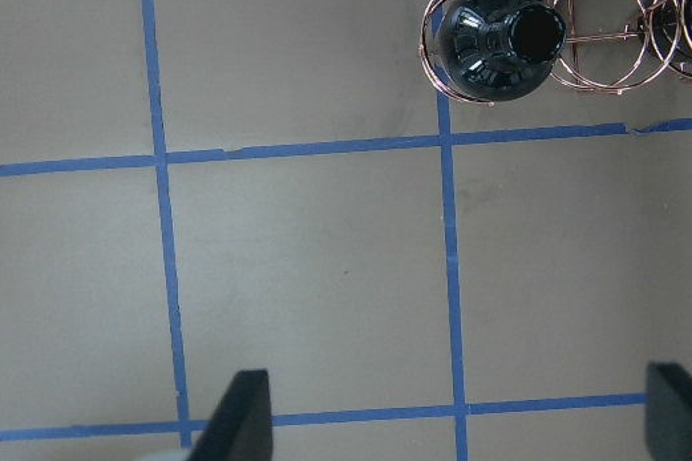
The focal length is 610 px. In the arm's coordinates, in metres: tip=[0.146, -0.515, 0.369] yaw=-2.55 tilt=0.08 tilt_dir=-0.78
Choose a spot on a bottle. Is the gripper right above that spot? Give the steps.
Bottle: at (501, 39)
Going straight down, the gripper lands at: (430, 212)
Error right in the image ~ 0.029 m
Error up in the image ~ 0.108 m
Image right, in the arm's axes = (cos(yaw), sin(yaw)) = (cos(-2.55), sin(-2.55)) = (-0.830, -0.558)
Image up, in the arm's axes = (-sin(yaw), cos(yaw)) = (0.558, -0.830)
Move = error right * image right + error up * image up = 0.029 * (-0.830, -0.558) + 0.108 * (0.558, -0.830) = (0.036, -0.106) m
Target = tip + move = (0.146, -0.515) + (0.036, -0.106) = (0.182, -0.621) m
Distance to move = sqrt(0.036**2 + (-0.106)**2) = 0.112 m
Lined up (within 0.02 m)? 0.112 >= 0.02, so no
